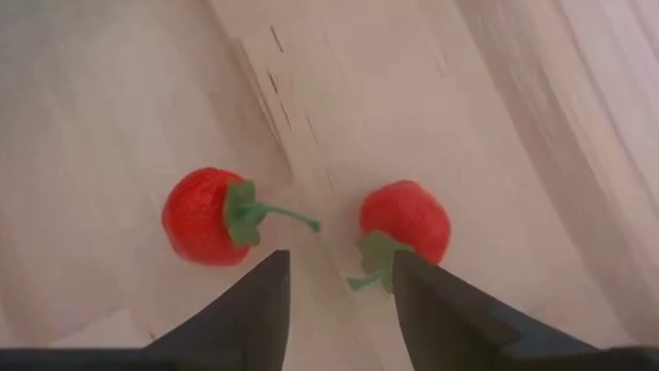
Where along the depth axis is the surface at column 219, row 118, counting from the camera, in centimeters? Just the number.
17.9
Tell me which of the surface at column 390, row 54 and the surface at column 78, row 226 is more distant from the lens.
surface at column 390, row 54
Does the surface at column 598, row 244 or the surface at column 100, row 83 sit farther from the camera?
surface at column 598, row 244
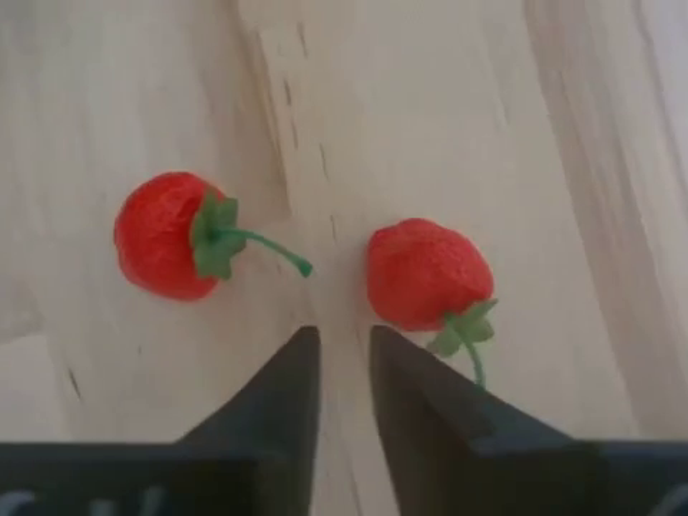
Where along the depth axis is the surface at column 359, row 274, counting from the camera, in centimeters? Just the number.
17.4
Tell me which of the surface at column 566, row 204 and the surface at column 175, row 75 is more distant from the lens.
surface at column 566, row 204
Does the surface at column 275, row 265 or the surface at column 452, row 406 sit farther from the camera?
surface at column 275, row 265
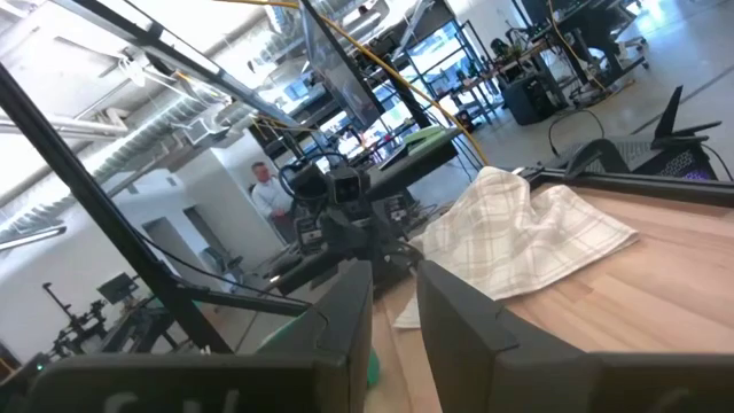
Where along the depth axis is the surface at column 268, row 289, counting from the camera, in centimeters? Just the number.
112.2
Tell me which of the surface at column 461, row 200 and the surface at column 462, row 255 is more distant from the lens.
surface at column 461, row 200
Does the surface at column 398, row 64 or the surface at column 95, row 283 sit farther from the camera?
surface at column 398, row 64
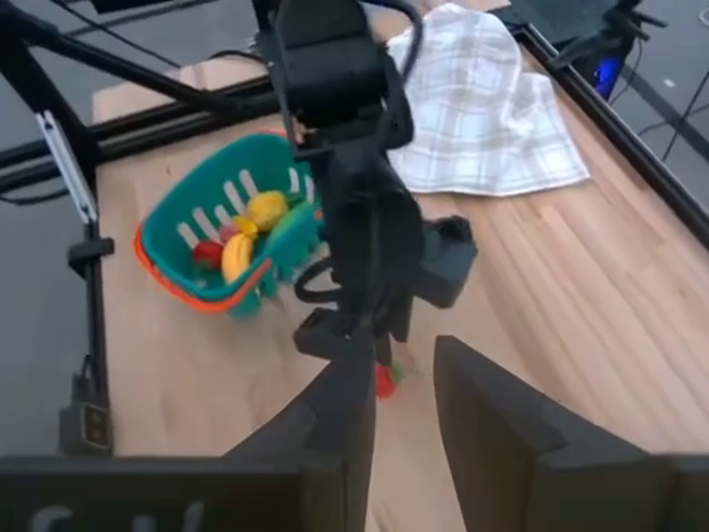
Where along the depth axis is the surface at column 87, row 389, counting from the camera, in centimeters? Just the number.
52.7
Does the surface at column 223, row 423 or the surface at column 12, row 413 sit farther from the camera?
surface at column 12, row 413
